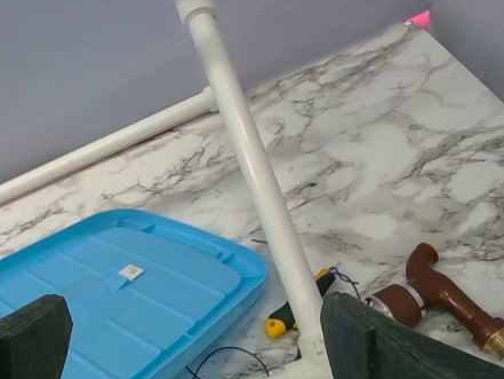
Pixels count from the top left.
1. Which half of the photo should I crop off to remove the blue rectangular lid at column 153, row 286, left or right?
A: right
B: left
B
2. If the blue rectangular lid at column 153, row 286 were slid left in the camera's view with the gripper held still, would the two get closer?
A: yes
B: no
B
